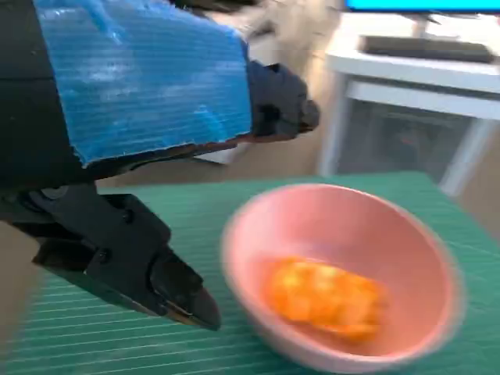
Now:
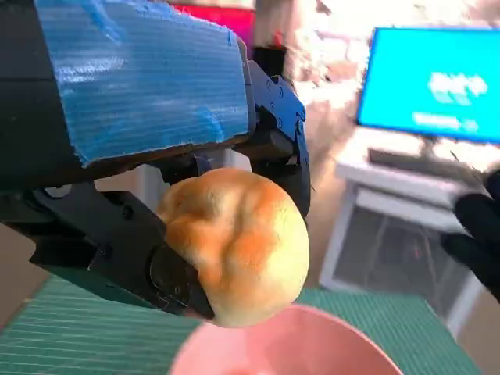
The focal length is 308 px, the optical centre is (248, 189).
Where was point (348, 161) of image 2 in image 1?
[345, 51]
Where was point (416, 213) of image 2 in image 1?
[413, 99]
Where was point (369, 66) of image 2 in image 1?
out of view
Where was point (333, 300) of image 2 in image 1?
[343, 181]
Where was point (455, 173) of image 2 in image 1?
[454, 52]
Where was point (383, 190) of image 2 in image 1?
[381, 78]
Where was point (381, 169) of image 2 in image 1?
[379, 56]
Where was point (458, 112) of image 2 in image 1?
out of view
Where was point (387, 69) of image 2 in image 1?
out of view
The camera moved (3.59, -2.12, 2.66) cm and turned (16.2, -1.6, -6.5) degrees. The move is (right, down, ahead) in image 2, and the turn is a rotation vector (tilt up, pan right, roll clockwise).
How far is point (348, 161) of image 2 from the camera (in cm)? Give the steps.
Same point in image 1: (345, 51)
Lens distortion: small
With the camera's turn undone = (345, 51) rotated by (-16.2, 1.6, 6.5) degrees = (356, 156)
Shift in x = 356 - 348 = 8 px, too small to triangulate
Estimated depth: about 98.3 cm
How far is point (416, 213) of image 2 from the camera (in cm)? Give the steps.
Same point in image 1: (413, 99)
Lens distortion: small
With the camera's turn undone = (413, 99) rotated by (-16.2, 1.6, 6.5) degrees = (423, 207)
Shift in x = 423 - 416 = 7 px, too small to triangulate
Estimated depth: about 90.6 cm
